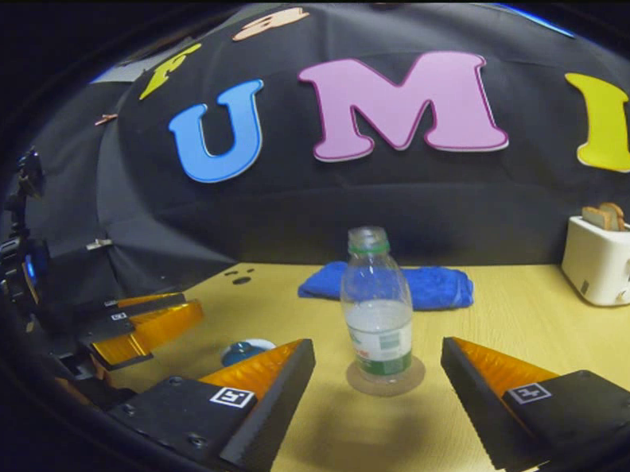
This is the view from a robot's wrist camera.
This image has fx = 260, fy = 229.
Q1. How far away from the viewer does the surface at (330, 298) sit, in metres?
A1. I'd say 0.540 metres.

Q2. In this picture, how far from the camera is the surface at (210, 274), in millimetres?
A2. 817 millimetres from the camera.

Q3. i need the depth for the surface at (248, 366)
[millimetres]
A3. Somewhere near 109 millimetres.

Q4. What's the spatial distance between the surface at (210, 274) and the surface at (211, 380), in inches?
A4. Somewhere around 31.0 inches.

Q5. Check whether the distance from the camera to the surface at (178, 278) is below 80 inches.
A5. yes

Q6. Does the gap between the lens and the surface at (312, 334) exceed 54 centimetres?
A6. no

